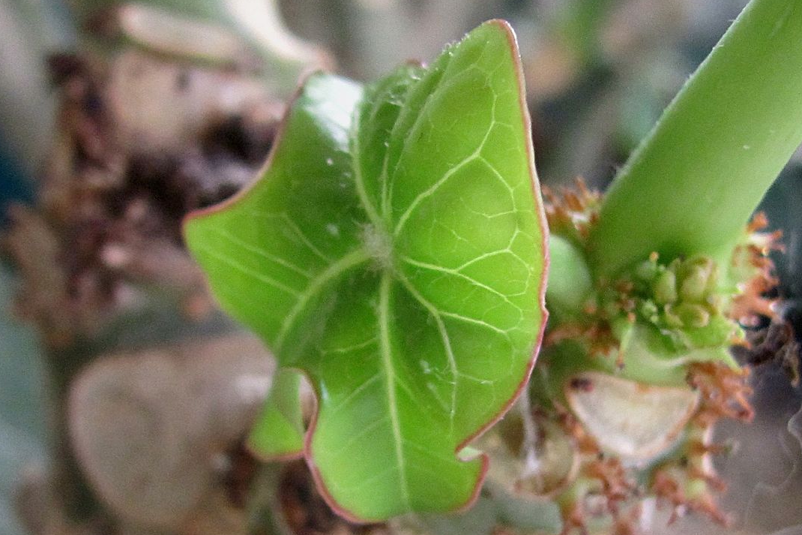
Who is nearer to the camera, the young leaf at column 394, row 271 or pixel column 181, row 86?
the young leaf at column 394, row 271

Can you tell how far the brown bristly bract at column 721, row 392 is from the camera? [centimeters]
~9.4 cm

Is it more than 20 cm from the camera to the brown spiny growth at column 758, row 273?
no

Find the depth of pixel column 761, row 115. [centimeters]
~8.2 cm

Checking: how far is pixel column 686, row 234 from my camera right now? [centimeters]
~8.8 cm

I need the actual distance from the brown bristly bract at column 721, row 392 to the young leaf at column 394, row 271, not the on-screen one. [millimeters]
~28 mm

